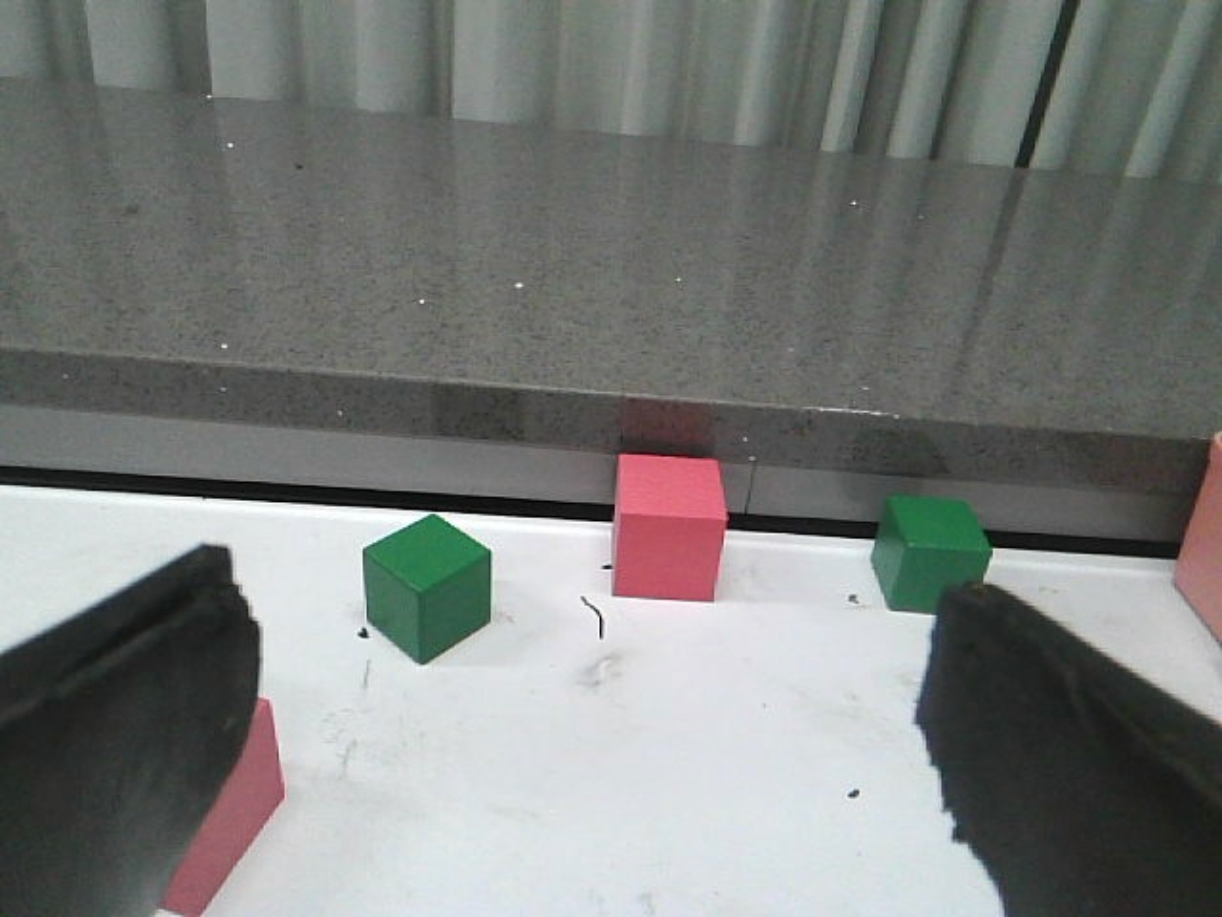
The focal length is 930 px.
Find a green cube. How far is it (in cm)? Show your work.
Position in the image: (928, 553)
Edge pixels: (873, 549), (987, 562)
Apparent size = sqrt((987 - 873)^2 + (562 - 549)^2) = 115 px
True size ≈ 6.5 cm
Distance from the camera = focal length * true size / apparent size = 930 * 6.5 / 115 = 52.6 cm
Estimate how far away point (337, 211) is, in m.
0.776
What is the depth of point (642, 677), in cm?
48.3
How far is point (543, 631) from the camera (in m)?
0.506
